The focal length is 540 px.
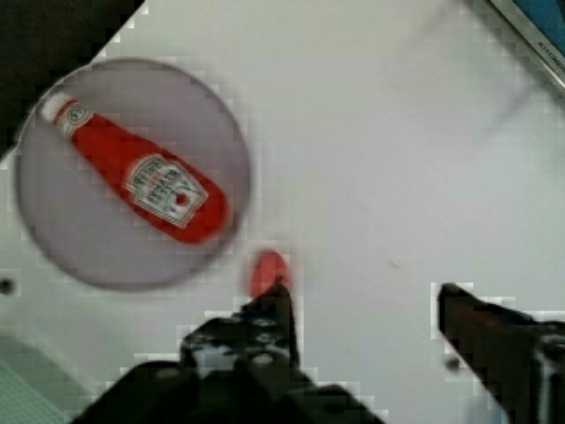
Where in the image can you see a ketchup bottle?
(136,181)

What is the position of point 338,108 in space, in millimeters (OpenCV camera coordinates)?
(59, -110, 580)

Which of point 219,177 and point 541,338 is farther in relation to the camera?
point 219,177

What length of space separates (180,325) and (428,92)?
1.183 feet

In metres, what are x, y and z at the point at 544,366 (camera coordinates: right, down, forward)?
(0.057, 0.033, 0.121)

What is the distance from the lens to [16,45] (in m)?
1.339

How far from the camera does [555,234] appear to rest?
599mm

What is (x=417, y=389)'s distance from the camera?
23.20 inches

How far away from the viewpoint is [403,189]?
58.6 cm

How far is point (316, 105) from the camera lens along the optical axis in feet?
1.899

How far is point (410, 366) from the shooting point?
23.19 inches

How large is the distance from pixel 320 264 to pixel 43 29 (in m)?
1.117

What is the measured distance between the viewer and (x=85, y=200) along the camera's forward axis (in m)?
0.561

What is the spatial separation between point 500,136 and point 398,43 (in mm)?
149

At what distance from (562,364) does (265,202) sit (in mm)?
466

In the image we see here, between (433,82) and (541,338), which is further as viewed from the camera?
(433,82)

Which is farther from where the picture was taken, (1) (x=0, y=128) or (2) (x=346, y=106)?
(1) (x=0, y=128)

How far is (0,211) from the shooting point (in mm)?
557

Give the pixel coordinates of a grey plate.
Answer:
(57, 239)
